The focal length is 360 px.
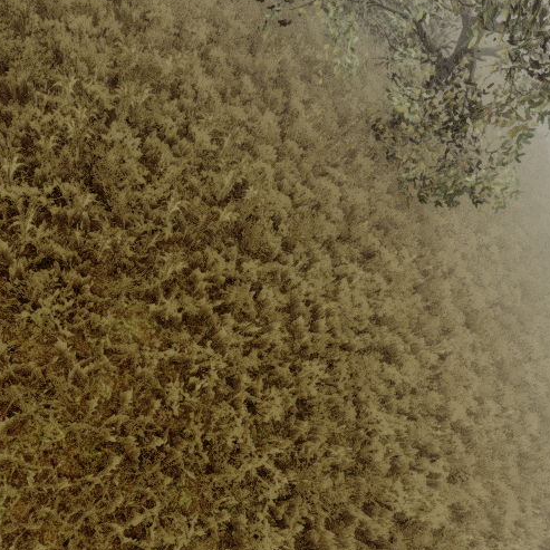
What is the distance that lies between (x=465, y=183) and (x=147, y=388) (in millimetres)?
6889

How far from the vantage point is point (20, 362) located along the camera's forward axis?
12.9ft

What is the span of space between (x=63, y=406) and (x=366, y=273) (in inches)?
245

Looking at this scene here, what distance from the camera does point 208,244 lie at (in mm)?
6309

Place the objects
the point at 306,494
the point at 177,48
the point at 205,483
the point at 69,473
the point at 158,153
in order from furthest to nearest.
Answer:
the point at 177,48
the point at 158,153
the point at 306,494
the point at 205,483
the point at 69,473

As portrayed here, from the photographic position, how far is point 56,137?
475 cm

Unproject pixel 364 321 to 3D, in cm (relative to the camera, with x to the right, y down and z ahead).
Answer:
(177, 97, 725)

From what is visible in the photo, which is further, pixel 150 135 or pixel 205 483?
pixel 150 135

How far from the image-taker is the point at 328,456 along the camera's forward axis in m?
5.67

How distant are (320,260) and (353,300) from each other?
1058mm

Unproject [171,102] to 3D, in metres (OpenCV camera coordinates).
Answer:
(-2.02, -3.30, 7.08)

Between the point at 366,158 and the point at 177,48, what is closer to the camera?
the point at 177,48

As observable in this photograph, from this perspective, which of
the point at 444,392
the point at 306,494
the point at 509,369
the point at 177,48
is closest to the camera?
the point at 306,494

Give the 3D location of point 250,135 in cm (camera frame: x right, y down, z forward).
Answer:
(-55, -296, 794)

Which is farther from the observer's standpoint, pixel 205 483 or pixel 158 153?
pixel 158 153

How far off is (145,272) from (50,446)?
2.61 meters

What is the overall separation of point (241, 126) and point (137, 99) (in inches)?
109

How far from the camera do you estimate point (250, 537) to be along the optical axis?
414 centimetres

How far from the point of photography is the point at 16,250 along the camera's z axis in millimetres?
4084

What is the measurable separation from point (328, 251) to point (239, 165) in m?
2.72

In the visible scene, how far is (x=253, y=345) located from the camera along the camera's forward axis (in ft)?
19.4

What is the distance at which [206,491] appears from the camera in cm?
430

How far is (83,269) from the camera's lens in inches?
187
